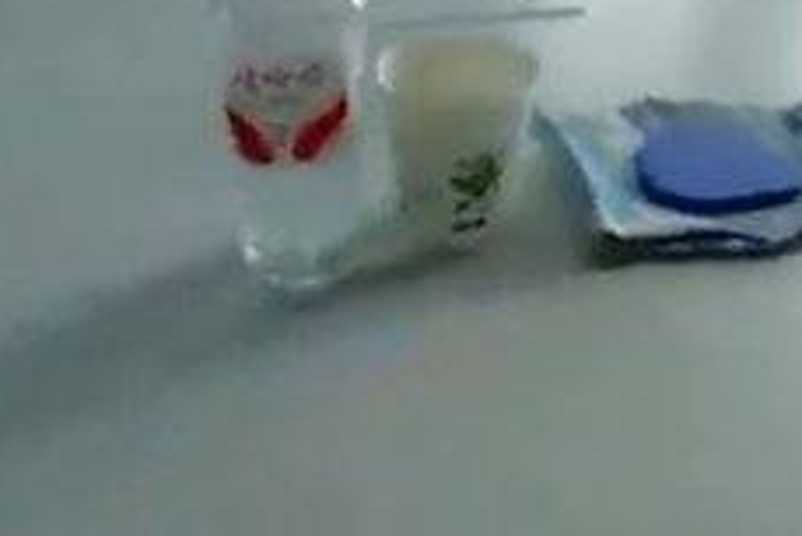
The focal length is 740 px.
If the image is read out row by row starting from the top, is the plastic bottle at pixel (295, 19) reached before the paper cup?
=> yes
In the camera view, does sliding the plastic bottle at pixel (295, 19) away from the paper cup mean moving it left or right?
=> left
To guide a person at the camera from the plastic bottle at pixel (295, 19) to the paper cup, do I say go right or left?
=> right
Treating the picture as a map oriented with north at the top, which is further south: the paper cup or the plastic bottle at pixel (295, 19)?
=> the paper cup
